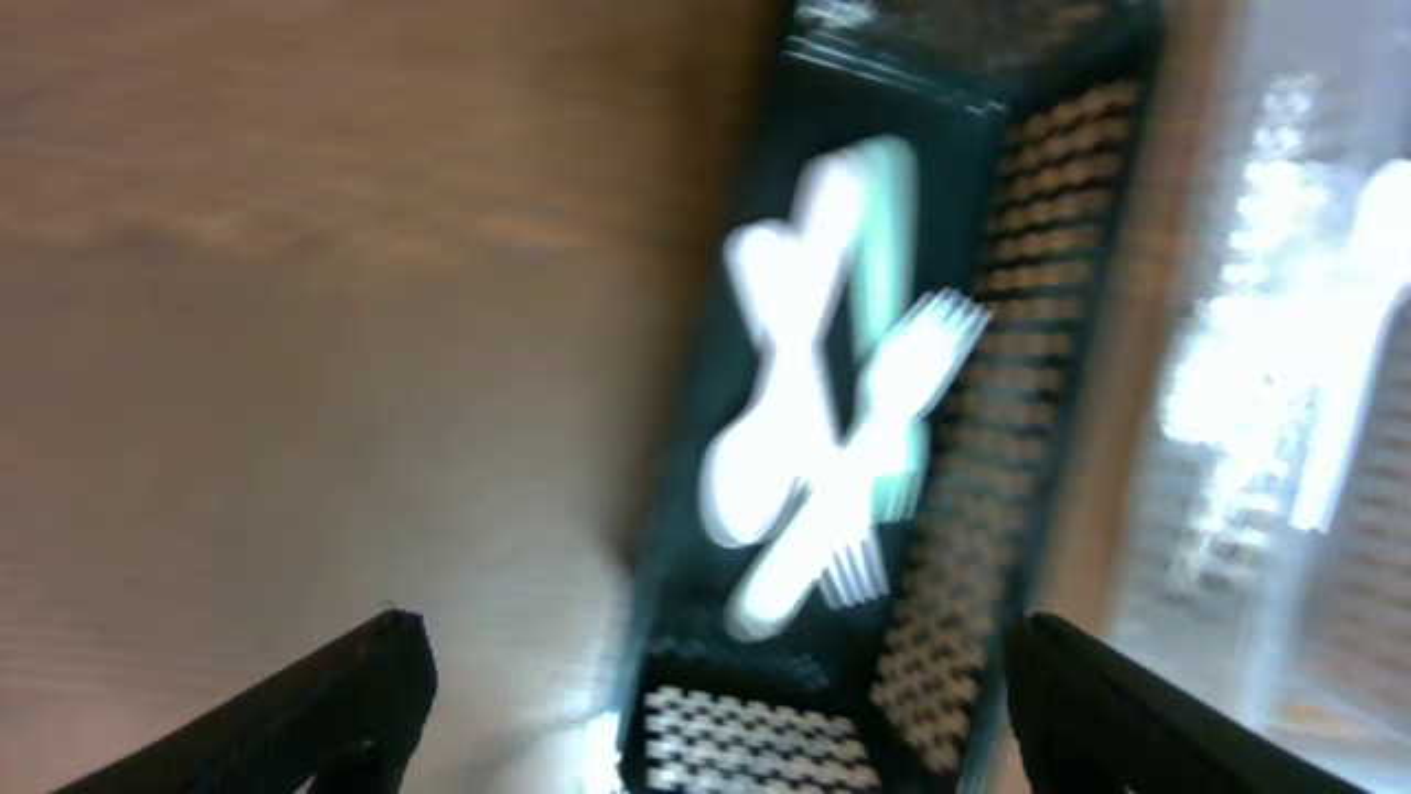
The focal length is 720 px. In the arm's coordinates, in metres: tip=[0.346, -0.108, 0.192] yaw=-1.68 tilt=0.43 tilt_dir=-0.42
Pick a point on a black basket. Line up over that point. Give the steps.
Black basket: pixel (845, 706)
Spot straight below the gripper: (639, 454)
Offset right in the picture ≈ 0.086 m
Offset up in the picture ≈ -0.106 m
Picture right, in the arm's axes = (cos(yaw), sin(yaw)) = (cos(-1.68), sin(-1.68)) = (-0.109, -0.994)
Picture up, in the arm's axes = (-sin(yaw), cos(yaw)) = (0.994, -0.109)
Move = offset right × picture right + offset up × picture up = 0.086 × (-0.109, -0.994) + (-0.106) × (0.994, -0.109) = (-0.115, -0.074) m
New position = tip + move = (0.346, -0.108) + (-0.115, -0.074) = (0.231, -0.182) m
Distance to move = √((-0.115)² + (-0.074)²) = 0.137 m
Lined up before the move (within 0.02 m)? 0.137 ≥ 0.02, so no
